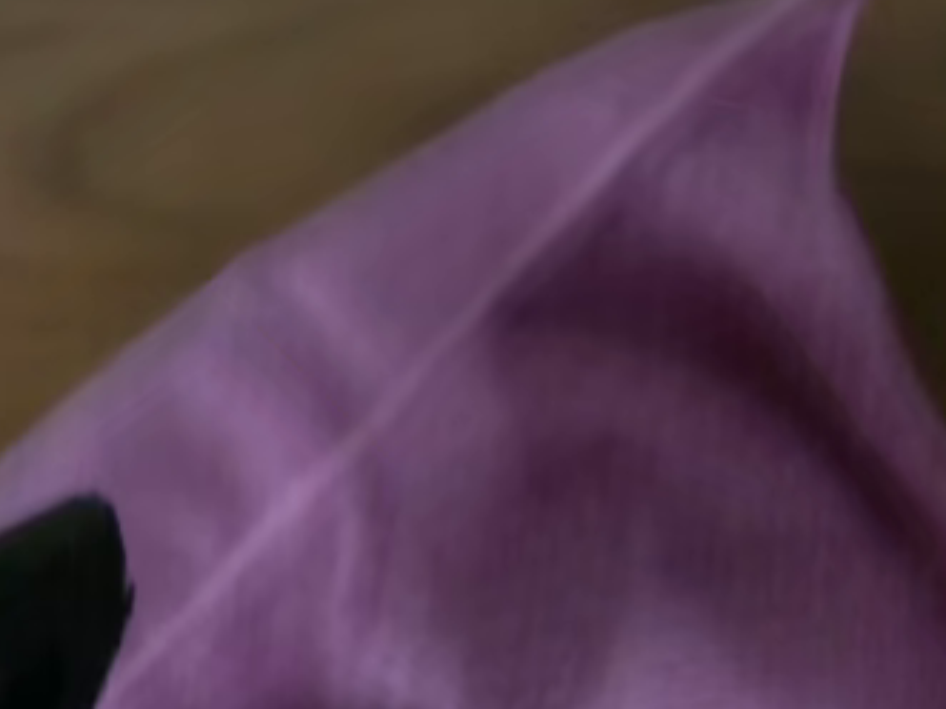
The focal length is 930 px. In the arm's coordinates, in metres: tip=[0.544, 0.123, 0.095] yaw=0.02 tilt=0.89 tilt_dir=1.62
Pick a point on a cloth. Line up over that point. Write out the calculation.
Cloth: pixel (524, 458)
Spot straight below the gripper: (590, 641)
Error right in the picture ≈ -0.014 m
Error up in the picture ≈ 0.036 m
Picture right, in the arm's axes = (cos(yaw), sin(yaw)) = (cos(0.02), sin(0.02)) = (1.000, 0.020)
Picture up, in the arm's axes = (-sin(yaw), cos(yaw)) = (-0.020, 1.000)
Move = error right * picture right + error up * picture up = -0.014 * (1.000, 0.020) + 0.036 * (-0.020, 1.000) = (-0.015, 0.036) m
New position = tip + move = (0.544, 0.123) + (-0.015, 0.036) = (0.529, 0.159) m
Length of the move = sqrt((-0.015)^2 + 0.036^2) = 0.039 m
Lined up before moving (within 0.02 m)? 0.039 >= 0.02, so no
